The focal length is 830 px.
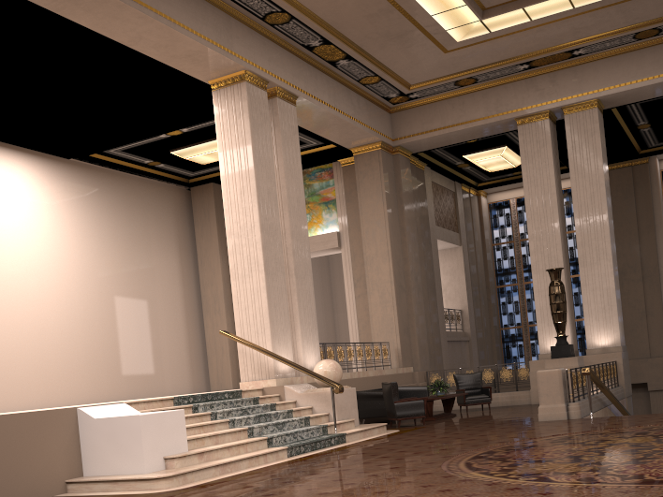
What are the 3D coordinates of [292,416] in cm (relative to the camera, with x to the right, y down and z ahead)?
(-62, 264, 1284)

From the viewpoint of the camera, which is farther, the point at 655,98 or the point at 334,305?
the point at 334,305

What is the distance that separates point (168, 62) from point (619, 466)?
32.5 feet

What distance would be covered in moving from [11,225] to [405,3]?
28.5 ft

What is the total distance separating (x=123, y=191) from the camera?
787 inches

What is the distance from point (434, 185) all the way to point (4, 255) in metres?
11.6

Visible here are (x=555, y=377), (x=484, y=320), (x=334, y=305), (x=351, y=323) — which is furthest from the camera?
(x=334, y=305)

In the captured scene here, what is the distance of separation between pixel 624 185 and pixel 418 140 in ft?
25.4

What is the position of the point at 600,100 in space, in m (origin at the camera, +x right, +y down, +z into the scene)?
(5.74, -3.10, 18.41)

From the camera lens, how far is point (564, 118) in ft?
63.8

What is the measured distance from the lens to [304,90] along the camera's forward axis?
1638cm

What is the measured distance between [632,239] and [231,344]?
11.9 m

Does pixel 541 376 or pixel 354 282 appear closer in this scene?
pixel 541 376

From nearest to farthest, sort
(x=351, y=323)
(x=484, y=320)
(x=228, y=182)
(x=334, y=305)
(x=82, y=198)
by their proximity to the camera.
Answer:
(x=228, y=182)
(x=82, y=198)
(x=351, y=323)
(x=484, y=320)
(x=334, y=305)

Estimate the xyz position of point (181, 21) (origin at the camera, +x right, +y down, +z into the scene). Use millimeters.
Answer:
(-2248, -3332, 12986)

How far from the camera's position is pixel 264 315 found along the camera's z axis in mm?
14055

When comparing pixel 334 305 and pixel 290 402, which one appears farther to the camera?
pixel 334 305

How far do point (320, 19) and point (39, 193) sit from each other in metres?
6.93

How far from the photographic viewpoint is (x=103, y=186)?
19.4 m

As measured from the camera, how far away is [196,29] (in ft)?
43.7

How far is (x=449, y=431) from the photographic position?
12.5m

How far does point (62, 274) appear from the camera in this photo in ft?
58.0

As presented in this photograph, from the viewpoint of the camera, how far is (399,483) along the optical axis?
723 cm
